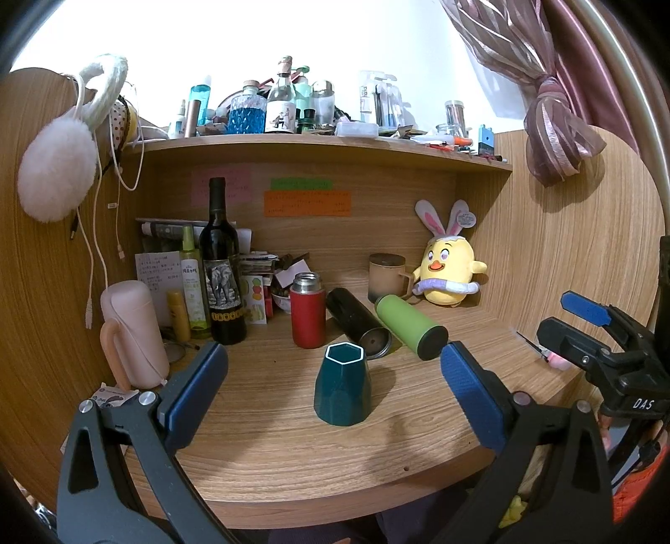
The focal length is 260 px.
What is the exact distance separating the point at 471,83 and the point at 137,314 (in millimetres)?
966

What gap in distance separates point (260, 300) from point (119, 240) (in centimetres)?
30.4

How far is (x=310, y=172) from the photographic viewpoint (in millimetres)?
573

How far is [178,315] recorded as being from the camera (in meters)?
0.41

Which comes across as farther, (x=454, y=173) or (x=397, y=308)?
(x=454, y=173)

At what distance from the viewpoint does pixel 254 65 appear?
18.42 inches

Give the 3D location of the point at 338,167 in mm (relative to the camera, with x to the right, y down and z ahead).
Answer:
(9, -249, 583)

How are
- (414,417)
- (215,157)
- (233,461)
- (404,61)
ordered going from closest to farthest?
(233,461) → (414,417) → (215,157) → (404,61)

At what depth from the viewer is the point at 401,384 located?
0.35 meters

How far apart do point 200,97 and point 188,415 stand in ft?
1.75

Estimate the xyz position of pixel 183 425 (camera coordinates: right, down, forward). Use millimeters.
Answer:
(-49, 51, 62)

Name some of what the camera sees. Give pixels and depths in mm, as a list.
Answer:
- wooden desk [293, 460]: 216 mm

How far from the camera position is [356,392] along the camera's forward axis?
264 mm

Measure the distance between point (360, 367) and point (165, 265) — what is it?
1.254ft

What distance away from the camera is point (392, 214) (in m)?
0.65

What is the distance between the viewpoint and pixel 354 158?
498 mm

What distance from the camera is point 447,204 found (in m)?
0.68
